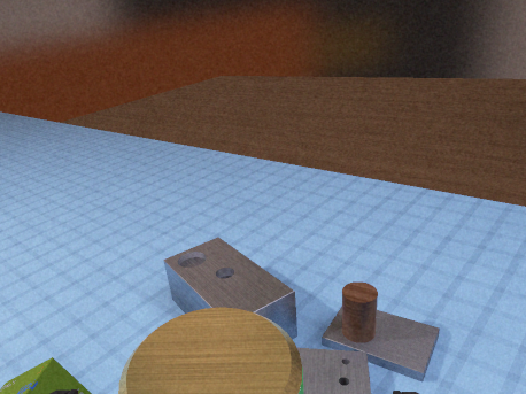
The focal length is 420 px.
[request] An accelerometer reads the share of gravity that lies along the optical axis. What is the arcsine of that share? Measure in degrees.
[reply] 24
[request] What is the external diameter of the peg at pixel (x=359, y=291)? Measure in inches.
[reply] 1
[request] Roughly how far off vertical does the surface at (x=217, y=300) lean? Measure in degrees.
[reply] 90
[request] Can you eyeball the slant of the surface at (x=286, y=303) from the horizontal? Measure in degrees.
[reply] 89
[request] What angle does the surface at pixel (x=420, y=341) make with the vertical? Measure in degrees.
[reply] 90
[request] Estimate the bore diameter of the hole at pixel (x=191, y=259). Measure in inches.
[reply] 1
